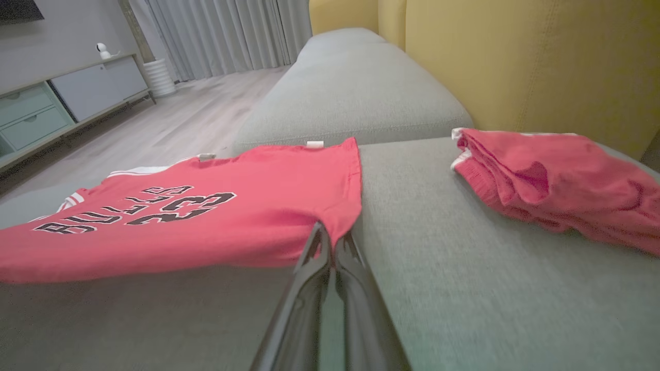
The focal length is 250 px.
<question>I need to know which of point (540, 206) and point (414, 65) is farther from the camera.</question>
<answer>I'd go with point (414, 65).</answer>
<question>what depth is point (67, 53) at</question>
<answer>The depth is 80 inches.</answer>
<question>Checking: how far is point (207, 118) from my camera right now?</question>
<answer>Around 75 inches.</answer>
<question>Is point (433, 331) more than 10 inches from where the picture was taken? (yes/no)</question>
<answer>No</answer>
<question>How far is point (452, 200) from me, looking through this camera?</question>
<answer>10 inches, roughly.</answer>
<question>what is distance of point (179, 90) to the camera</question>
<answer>That's 119 inches.</answer>
